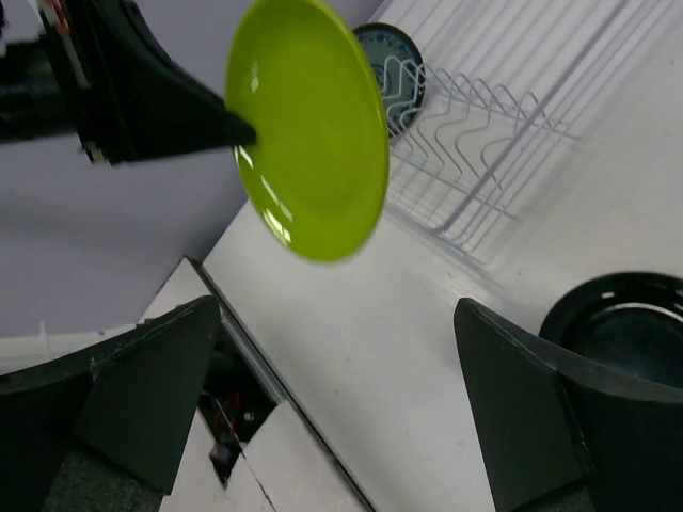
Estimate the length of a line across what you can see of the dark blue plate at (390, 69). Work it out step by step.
Real size ≈ 13.5 cm
Opposite edges: (380, 23), (413, 120)
Size in pixels = √((413 - 380)² + (120 - 23)²) = 102 px
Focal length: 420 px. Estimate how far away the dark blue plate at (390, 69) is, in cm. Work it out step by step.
Depth = focal length · real size / size in pixels = 420 · 13.5 / 102 = 55.6 cm
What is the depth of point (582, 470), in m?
0.066
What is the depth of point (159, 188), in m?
0.728
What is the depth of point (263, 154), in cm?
29.1
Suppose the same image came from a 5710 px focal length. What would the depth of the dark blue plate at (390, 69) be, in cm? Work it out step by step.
Depth = focal length · real size / size in pixels = 5710 · 13.5 / 102 = 755.7 cm
